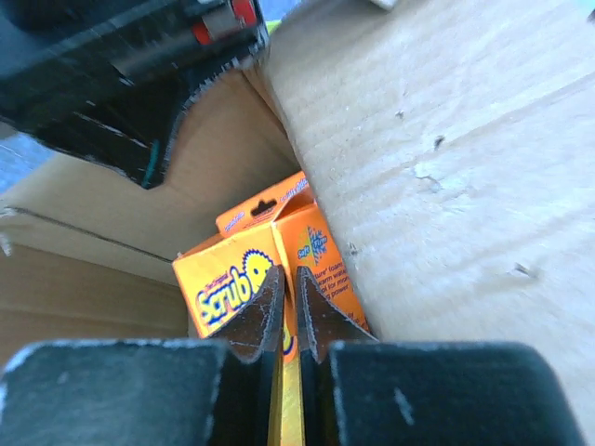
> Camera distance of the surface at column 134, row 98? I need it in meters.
0.146
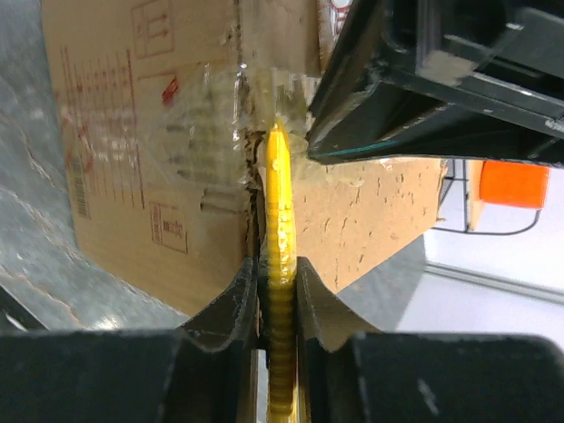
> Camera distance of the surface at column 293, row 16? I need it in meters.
0.144
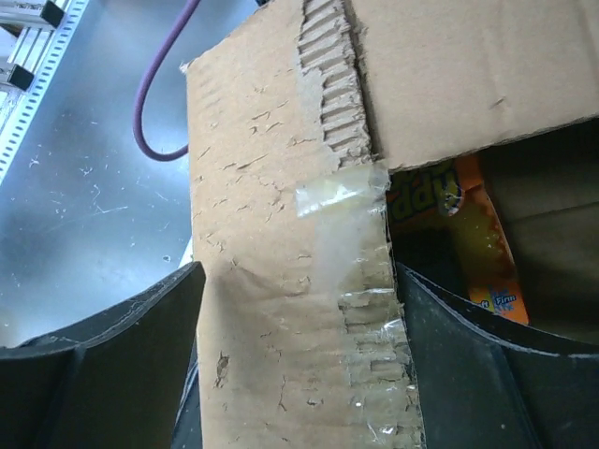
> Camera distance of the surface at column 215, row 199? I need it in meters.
0.166
